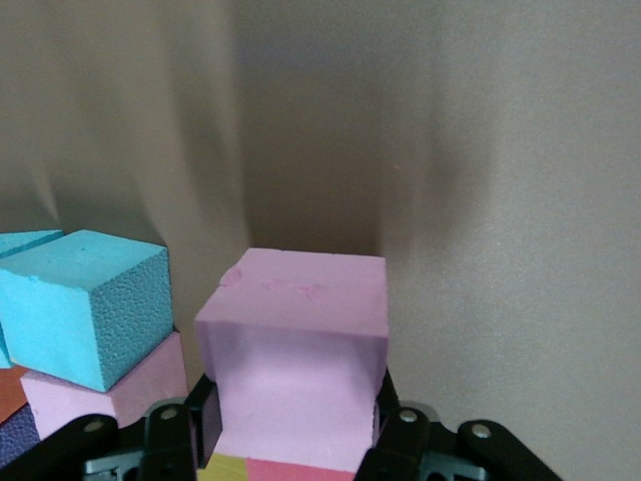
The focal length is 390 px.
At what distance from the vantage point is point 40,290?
7.15 inches

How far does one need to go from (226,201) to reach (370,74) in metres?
0.095

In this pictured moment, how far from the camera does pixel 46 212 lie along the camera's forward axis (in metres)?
0.241

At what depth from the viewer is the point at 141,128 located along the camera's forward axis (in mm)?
202

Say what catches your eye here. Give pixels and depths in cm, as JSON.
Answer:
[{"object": "pink cube", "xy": [296, 352], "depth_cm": 12.2}]

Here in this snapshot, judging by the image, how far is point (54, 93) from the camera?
209 mm

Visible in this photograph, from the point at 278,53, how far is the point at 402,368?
168mm

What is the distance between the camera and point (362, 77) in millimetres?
165

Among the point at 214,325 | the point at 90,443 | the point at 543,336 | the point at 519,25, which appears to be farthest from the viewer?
the point at 543,336

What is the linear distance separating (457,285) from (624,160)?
0.271 feet

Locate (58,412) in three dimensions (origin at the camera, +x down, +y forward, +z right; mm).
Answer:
(92, 212, -146)

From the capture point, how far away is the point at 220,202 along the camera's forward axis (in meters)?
0.205

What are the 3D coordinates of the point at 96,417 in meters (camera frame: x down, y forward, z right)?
(0.048, 0.108, -0.064)

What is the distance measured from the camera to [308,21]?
0.534ft

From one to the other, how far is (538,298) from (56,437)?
0.187 meters

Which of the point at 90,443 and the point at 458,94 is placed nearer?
the point at 90,443

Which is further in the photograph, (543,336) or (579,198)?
(543,336)

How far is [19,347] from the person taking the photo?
0.661 ft
